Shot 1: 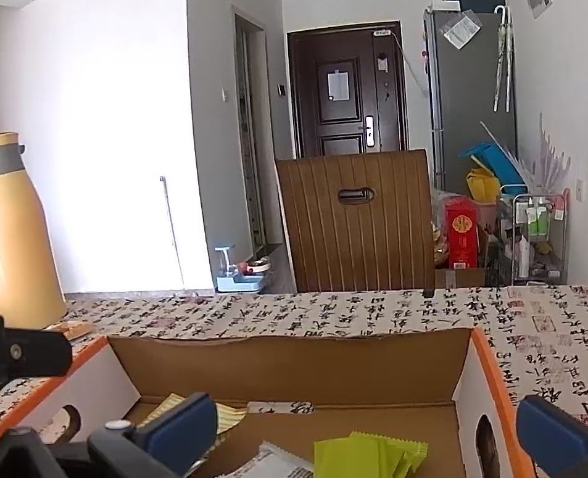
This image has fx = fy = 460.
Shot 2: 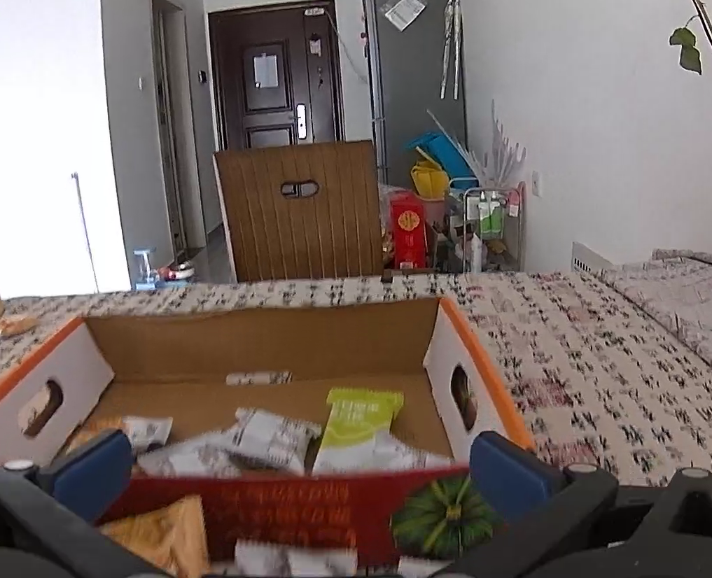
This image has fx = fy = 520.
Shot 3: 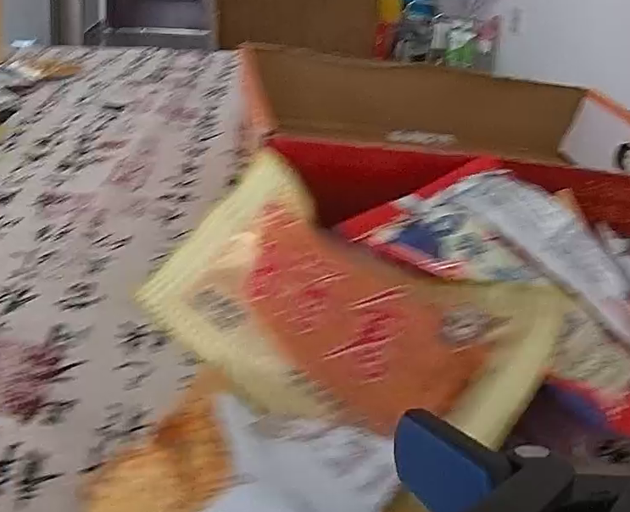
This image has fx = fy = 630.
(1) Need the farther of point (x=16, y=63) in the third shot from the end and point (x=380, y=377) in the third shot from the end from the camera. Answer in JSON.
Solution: {"answer": "point (x=16, y=63) in the third shot from the end"}
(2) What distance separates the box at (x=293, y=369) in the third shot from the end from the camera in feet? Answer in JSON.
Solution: {"answer_ft": 1.2}
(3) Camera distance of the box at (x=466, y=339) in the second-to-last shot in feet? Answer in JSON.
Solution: {"answer_ft": 1.2}
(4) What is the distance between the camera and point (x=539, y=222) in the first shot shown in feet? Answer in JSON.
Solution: {"answer_ft": 5.5}
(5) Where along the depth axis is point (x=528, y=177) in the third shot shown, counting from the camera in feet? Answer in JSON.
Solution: {"answer_ft": 1.1}
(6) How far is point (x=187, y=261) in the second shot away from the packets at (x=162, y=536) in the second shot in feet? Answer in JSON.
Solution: {"answer_ft": 12.1}
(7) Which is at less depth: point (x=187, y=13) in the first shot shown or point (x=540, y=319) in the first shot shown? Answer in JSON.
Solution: {"answer": "point (x=540, y=319) in the first shot shown"}
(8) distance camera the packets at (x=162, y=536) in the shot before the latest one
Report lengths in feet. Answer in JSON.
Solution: {"answer_ft": 0.7}
